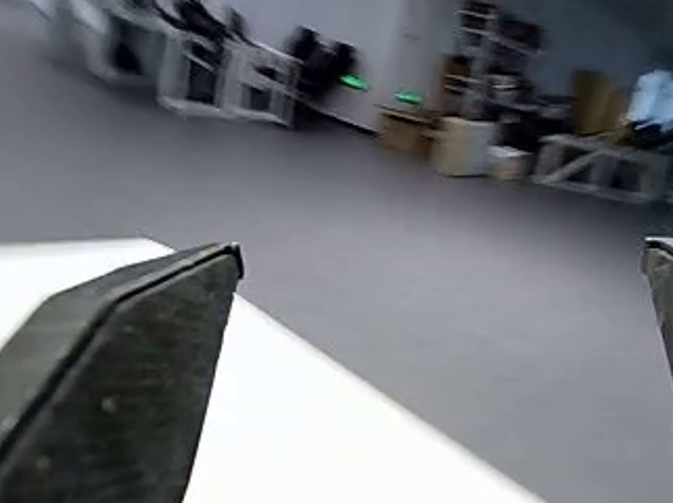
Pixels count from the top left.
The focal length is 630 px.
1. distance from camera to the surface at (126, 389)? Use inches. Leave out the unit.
2.9
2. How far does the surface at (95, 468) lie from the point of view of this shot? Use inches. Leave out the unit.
2.7
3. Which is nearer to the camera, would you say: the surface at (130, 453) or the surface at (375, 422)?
surface at (130, 453)
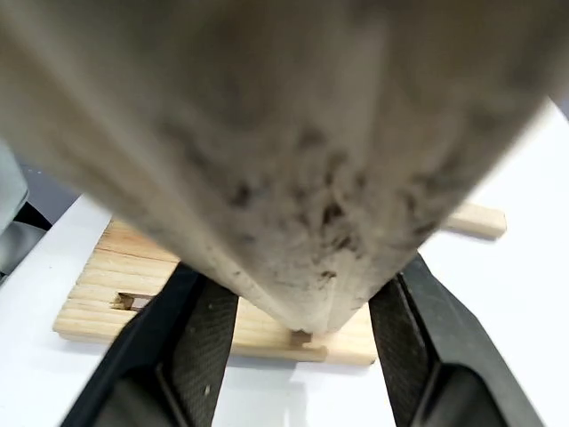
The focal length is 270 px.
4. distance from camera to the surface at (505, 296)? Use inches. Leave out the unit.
10.0
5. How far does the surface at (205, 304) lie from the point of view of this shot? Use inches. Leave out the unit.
2.7
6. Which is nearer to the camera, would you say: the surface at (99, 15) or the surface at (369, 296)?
surface at (99, 15)
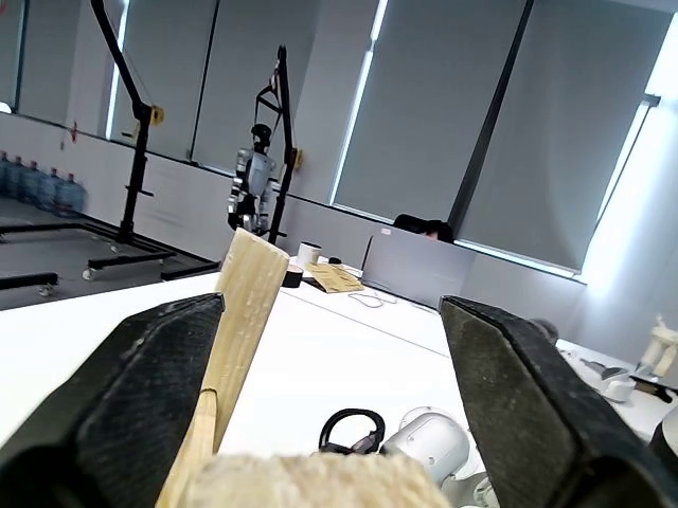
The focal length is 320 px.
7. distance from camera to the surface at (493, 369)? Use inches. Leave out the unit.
2.7
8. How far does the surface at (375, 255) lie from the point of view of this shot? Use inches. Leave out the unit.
44.2
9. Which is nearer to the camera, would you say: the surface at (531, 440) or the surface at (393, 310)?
surface at (531, 440)
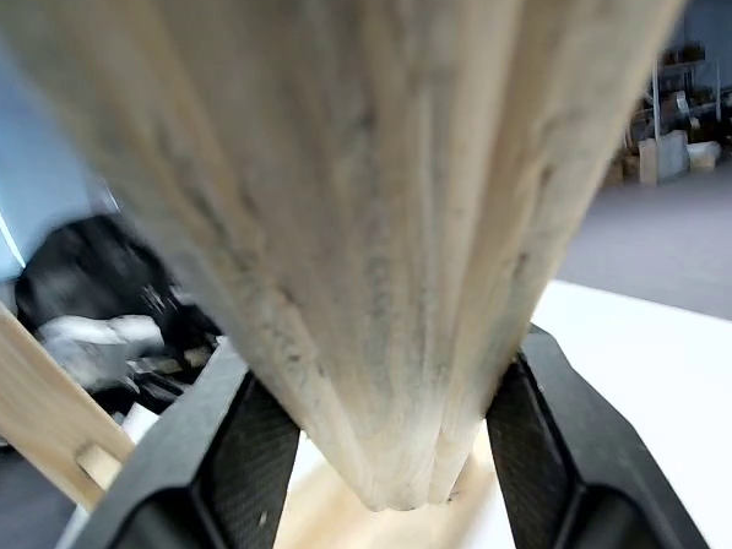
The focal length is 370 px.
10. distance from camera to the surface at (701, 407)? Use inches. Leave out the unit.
11.5
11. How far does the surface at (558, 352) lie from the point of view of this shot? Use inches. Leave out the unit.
2.6
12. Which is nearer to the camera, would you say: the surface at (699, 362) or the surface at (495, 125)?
surface at (495, 125)
